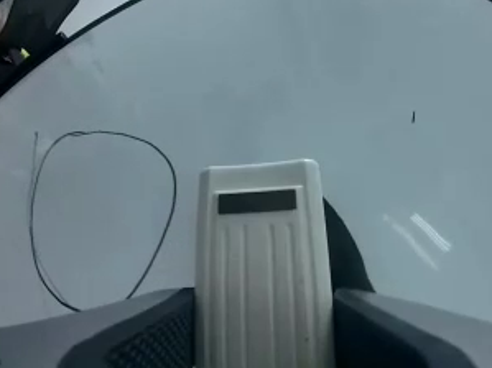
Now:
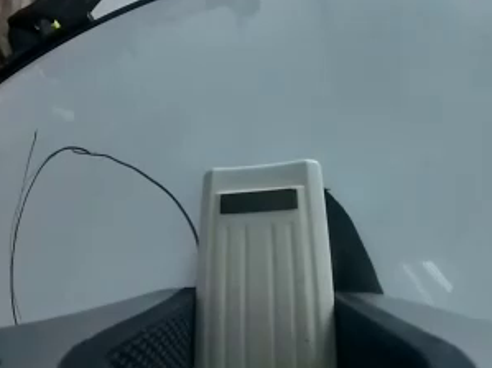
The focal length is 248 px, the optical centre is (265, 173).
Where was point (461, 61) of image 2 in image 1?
[369, 18]
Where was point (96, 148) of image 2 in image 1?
[93, 129]
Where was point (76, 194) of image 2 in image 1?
[86, 167]
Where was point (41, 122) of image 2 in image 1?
[43, 126]
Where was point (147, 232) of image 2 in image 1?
[144, 175]
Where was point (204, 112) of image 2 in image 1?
[175, 90]
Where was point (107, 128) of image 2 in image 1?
[102, 117]
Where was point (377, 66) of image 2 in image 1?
[299, 34]
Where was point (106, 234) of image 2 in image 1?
[114, 185]
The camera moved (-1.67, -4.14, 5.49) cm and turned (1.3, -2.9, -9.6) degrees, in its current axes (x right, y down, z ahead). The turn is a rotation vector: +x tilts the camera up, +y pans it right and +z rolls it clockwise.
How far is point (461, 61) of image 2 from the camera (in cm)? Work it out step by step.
In image 1: (369, 18)
Lens distortion: too large to triangulate
Depth by eye ≈ 15.9 cm
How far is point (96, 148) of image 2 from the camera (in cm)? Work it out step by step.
In image 1: (93, 129)
Lens distortion: too large to triangulate
Depth by eye ≈ 16.5 cm
